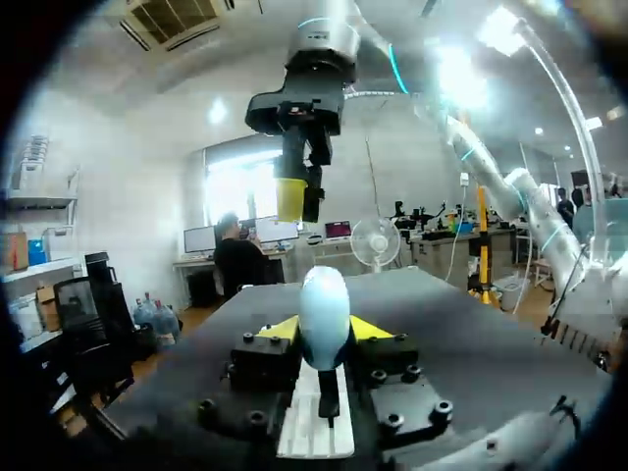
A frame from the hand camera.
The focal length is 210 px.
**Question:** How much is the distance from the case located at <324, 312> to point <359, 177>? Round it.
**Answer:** Best guess: 2.92 meters.

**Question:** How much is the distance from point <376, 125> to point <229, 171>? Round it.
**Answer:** Best guess: 2.40 meters.

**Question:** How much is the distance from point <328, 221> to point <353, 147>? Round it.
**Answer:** Best guess: 1.15 meters.

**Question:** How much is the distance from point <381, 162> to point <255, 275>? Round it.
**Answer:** Best guess: 2.27 meters.

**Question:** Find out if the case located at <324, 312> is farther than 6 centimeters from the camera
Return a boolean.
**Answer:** true

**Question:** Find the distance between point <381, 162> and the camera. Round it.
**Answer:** That's 2.76 meters.

